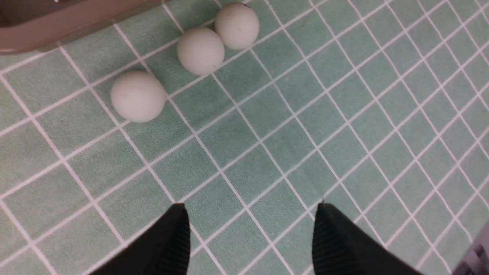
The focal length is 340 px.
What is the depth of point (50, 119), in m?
0.262
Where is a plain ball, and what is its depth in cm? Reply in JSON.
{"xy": [138, 96], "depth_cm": 25.2}
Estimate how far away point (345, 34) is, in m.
0.378
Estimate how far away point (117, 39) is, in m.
0.290
